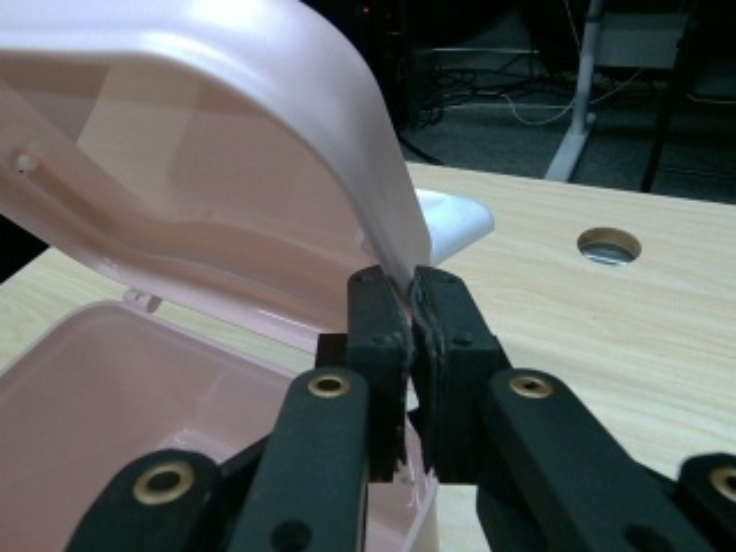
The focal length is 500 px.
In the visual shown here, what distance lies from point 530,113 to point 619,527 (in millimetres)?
2009

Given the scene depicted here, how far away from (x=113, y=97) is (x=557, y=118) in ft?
6.178

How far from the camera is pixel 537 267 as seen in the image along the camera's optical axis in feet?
1.373

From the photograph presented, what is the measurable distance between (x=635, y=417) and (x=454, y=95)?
1954mm

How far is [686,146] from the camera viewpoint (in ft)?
5.080

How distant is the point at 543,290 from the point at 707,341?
112 millimetres

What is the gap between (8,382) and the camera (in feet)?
0.789

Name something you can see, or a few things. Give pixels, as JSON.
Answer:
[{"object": "lid", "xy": [219, 150]}]

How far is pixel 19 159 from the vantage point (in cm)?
19.8

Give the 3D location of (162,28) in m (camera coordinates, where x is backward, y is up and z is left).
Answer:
(-0.081, 0.041, 0.034)

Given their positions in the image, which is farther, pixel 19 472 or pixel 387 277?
pixel 19 472

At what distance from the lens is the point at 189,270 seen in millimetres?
231

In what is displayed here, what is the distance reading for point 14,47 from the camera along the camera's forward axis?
0.301ft

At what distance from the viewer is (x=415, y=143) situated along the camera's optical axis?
1.839m

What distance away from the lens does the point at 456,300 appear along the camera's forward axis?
0.312 ft

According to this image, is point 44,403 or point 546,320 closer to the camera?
point 44,403

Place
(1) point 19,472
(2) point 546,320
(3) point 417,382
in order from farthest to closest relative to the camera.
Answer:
(2) point 546,320 → (1) point 19,472 → (3) point 417,382

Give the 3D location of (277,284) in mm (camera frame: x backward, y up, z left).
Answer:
(-211, -3, 39)
